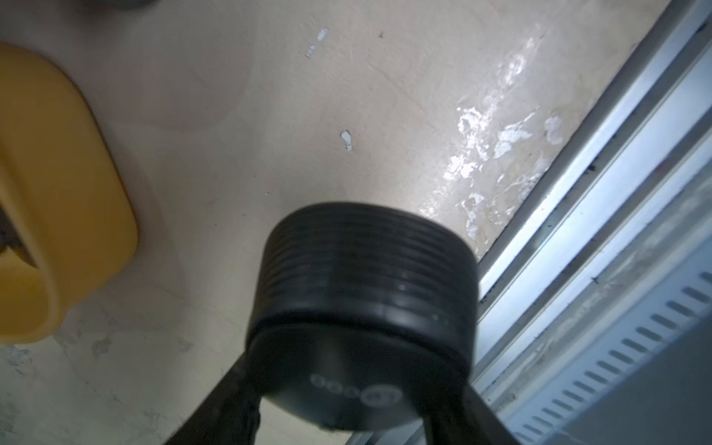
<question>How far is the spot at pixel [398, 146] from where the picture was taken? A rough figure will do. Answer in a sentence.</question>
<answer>The depth of the spot at pixel [398, 146] is 14 centimeters.</answer>
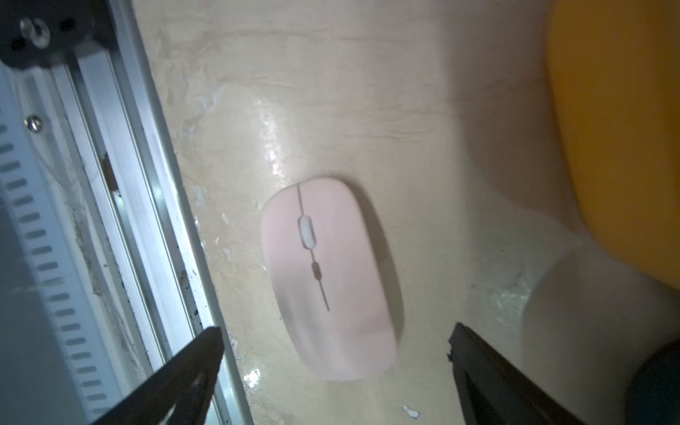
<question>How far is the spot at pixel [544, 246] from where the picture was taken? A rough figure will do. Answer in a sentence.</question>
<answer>The depth of the spot at pixel [544, 246] is 13 centimeters.</answer>
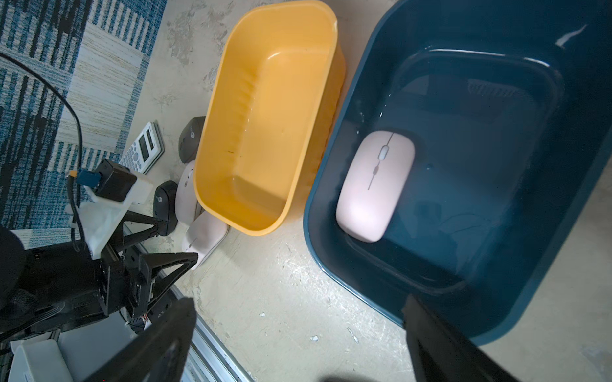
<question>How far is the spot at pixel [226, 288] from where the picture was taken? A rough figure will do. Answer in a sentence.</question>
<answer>The depth of the spot at pixel [226, 288] is 34 centimeters.</answer>
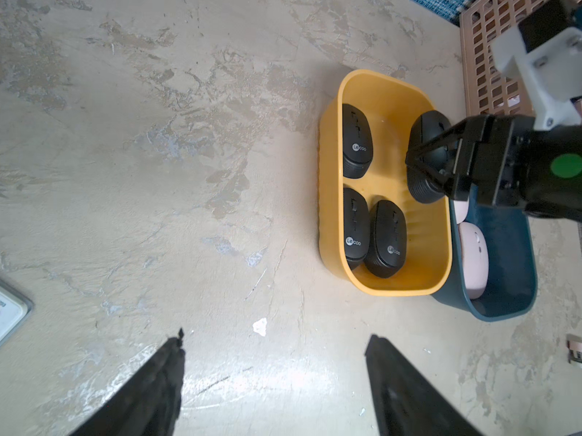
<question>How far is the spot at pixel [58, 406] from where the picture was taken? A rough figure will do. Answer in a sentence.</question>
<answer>The depth of the spot at pixel [58, 406] is 20 centimeters.</answer>
